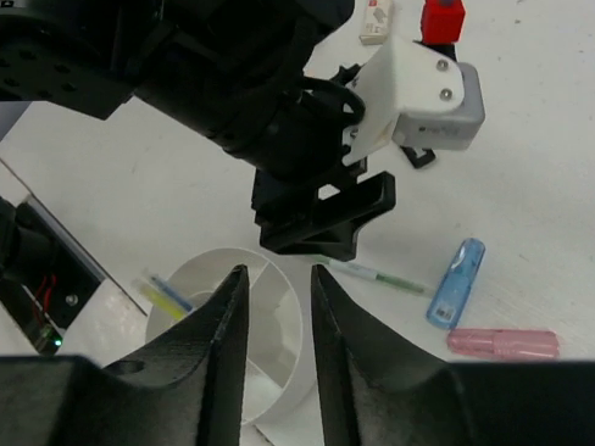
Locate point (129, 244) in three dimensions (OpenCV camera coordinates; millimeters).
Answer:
(-205, 26, 580)

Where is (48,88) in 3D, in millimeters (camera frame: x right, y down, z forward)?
(-115, -62, 214)

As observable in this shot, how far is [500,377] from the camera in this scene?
0.034m

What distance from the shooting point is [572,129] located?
1.475ft

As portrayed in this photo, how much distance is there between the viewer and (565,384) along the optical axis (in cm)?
3.4

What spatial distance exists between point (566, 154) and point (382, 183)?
0.265 m

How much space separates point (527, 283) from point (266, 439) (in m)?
0.276

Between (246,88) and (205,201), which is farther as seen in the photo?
(205,201)

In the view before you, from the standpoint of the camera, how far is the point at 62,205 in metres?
0.639

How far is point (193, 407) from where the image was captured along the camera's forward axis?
0.215 ft

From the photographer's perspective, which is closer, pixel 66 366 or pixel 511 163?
pixel 66 366

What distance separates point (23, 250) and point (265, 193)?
1.256 feet

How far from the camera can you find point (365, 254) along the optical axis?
1.571 feet

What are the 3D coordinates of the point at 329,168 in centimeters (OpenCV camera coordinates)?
(1.9, -3.2, 28.3)

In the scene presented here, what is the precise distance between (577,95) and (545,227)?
136 millimetres

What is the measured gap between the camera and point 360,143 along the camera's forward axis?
0.865 ft

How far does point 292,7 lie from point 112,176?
49.3 centimetres

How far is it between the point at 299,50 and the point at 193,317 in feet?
0.486

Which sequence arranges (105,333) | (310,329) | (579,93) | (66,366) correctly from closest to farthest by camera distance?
(66,366) < (310,329) < (579,93) < (105,333)

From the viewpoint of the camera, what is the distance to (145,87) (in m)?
0.229

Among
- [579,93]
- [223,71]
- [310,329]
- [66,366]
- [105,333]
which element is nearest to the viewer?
[66,366]

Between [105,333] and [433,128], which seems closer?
[433,128]

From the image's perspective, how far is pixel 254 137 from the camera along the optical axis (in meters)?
0.266
